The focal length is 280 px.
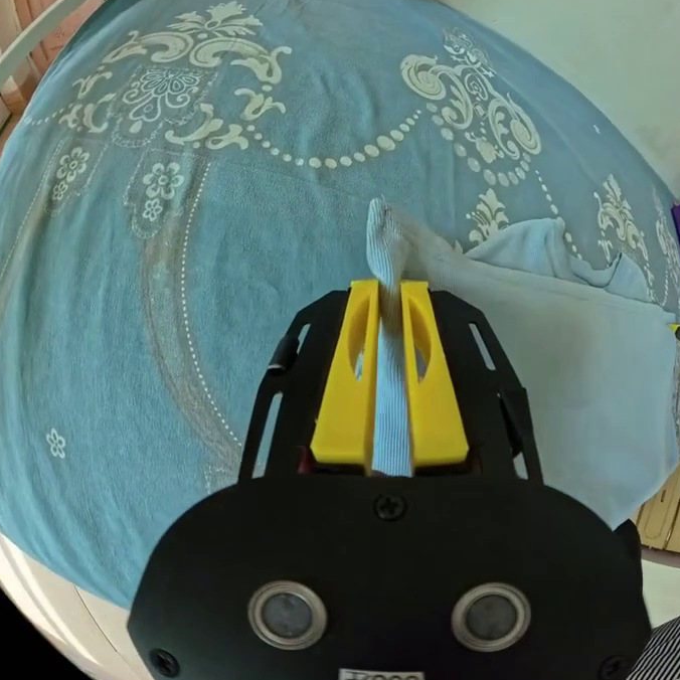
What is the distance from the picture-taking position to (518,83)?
0.324 meters

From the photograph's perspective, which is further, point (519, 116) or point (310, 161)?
point (519, 116)

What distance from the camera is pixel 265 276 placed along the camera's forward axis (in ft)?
0.786

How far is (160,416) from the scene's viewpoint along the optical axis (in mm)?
215

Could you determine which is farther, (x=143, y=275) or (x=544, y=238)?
(x=544, y=238)

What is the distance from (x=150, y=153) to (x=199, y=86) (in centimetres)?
10.7

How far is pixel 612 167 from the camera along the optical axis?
389mm

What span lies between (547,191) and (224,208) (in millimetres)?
461

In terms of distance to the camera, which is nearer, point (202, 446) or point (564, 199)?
point (202, 446)

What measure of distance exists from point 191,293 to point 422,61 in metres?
0.465

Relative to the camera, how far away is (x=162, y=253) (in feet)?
0.724

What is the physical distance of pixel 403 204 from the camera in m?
0.269

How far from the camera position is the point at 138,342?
0.701 ft

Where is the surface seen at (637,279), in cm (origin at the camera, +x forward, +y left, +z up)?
(34.1, -58.0, 9.4)

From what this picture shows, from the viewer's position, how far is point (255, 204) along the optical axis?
0.239m

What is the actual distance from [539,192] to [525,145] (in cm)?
9.4

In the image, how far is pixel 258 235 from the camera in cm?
23.9

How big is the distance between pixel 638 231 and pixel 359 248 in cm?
74.9

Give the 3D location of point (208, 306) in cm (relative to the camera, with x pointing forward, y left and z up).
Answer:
(22.9, 11.2, 2.5)

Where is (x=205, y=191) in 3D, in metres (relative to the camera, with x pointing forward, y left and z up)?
(0.229, 0.133, 0.132)

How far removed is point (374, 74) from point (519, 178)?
0.262 m
